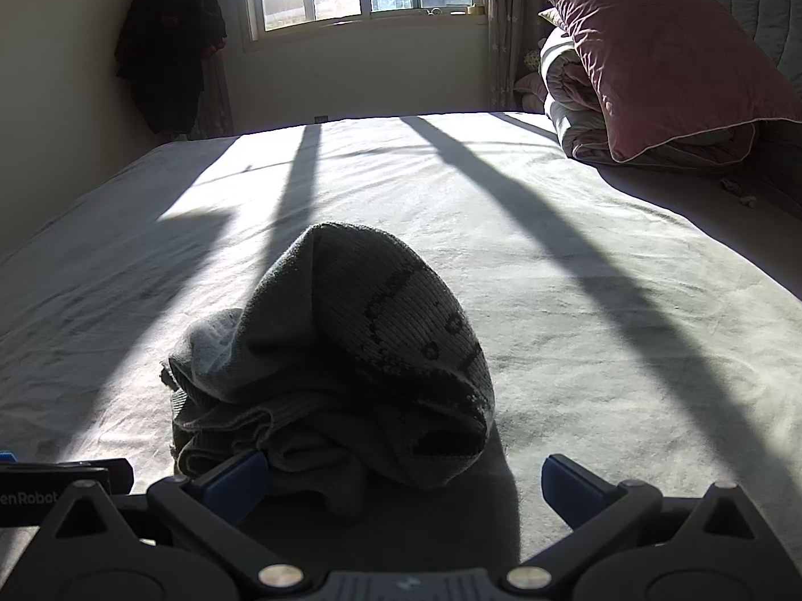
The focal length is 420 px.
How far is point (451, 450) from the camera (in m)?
0.21
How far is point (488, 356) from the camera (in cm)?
33.3
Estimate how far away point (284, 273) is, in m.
0.20
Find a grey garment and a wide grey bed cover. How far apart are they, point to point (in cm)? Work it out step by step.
Grey garment: at (348, 368), depth: about 21.8 cm
Wide grey bed cover: at (642, 351), depth: about 32.2 cm
Offset across the image: about 23.2 cm
Depth offset = 32.2 - 21.8 = 10.4 cm
Distance = sqrt(offset across the image^2 + depth offset^2) = sqrt(23.2^2 + 10.4^2) = 25.4 cm
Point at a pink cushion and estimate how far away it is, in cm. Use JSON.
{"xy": [671, 66], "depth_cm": 50.3}
